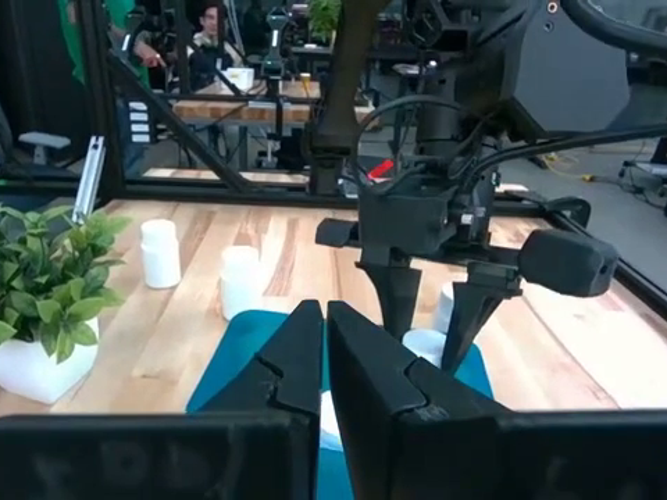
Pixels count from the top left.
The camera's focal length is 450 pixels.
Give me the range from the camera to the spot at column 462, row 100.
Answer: roughly 27.8 centimetres
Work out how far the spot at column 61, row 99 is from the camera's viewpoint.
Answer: roughly 273.9 centimetres
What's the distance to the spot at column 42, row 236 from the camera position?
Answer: roughly 29.3 centimetres
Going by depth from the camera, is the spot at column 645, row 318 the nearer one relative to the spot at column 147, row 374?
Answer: no
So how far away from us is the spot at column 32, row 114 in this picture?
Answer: roughly 249.3 centimetres
